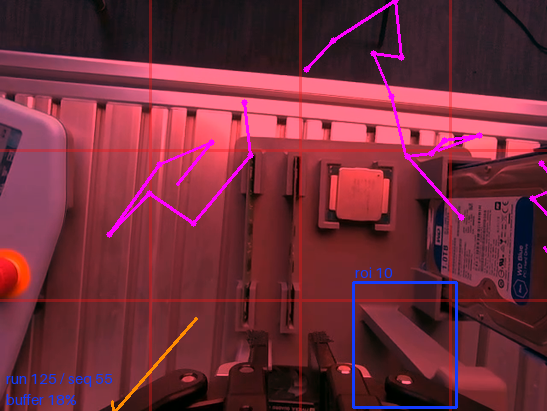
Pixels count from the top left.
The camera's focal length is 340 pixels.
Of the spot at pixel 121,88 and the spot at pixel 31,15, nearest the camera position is the spot at pixel 121,88.
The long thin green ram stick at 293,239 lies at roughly 27.7 cm from the camera.
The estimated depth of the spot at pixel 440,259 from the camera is 26.2 cm.
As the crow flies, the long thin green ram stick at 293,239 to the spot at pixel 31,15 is 134.1 cm.
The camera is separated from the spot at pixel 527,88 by 117.1 cm.
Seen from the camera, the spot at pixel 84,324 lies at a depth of 29.5 cm.
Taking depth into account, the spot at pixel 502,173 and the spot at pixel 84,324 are 34.2 cm apart.
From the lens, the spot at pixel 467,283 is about 22.8 cm away.
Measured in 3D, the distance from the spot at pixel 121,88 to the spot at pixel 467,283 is 31.6 cm.
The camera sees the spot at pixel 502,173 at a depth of 19.9 cm.
